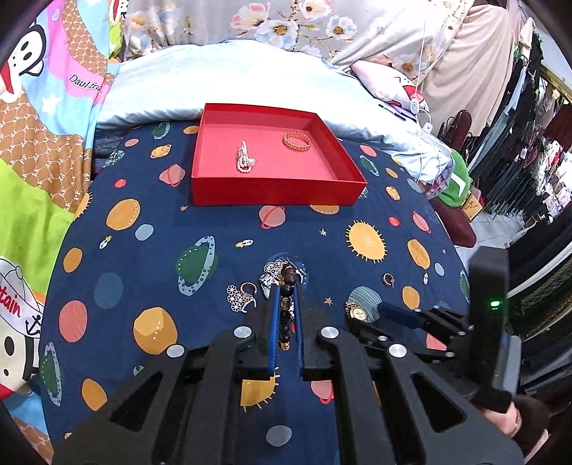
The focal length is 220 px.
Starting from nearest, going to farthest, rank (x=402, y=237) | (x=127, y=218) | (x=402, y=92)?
(x=127, y=218), (x=402, y=237), (x=402, y=92)

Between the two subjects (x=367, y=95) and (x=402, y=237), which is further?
(x=367, y=95)

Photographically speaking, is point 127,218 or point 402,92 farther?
point 402,92

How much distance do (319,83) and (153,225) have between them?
80.4 cm

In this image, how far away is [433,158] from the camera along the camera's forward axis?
2.092 feet

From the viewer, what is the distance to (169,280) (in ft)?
0.669

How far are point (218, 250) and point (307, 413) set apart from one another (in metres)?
0.198

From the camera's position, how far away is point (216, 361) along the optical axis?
6.2 cm

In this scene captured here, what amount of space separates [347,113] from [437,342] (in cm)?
58.7

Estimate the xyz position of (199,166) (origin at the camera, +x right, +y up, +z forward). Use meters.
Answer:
(-0.134, 0.101, 0.310)

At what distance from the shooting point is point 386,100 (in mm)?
858

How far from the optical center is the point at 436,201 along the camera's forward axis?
41.51 inches

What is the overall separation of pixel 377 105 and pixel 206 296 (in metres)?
0.960

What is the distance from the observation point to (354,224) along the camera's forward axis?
12.51 inches

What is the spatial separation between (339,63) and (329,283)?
1.264m

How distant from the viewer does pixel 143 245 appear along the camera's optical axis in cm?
21.7

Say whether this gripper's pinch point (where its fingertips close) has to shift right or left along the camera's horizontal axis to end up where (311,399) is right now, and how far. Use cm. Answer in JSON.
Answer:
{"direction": "right", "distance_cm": 2.5}

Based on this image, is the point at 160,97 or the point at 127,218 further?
the point at 160,97

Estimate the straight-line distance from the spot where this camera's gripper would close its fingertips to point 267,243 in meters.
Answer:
0.135

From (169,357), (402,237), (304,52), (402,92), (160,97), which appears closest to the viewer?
(169,357)

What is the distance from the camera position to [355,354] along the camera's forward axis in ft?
0.211

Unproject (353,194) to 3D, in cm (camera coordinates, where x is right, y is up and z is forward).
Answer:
(10.1, 5.7, 31.9)

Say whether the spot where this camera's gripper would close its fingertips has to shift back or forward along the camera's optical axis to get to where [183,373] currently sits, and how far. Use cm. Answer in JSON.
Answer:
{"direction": "back", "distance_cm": 7.4}

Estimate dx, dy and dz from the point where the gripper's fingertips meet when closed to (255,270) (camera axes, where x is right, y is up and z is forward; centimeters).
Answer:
(-3.4, -0.7, 10.7)

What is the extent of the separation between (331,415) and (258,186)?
271 millimetres

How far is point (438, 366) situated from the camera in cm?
11.0

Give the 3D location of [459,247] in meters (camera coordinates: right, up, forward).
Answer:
(1.029, -0.091, 1.003)
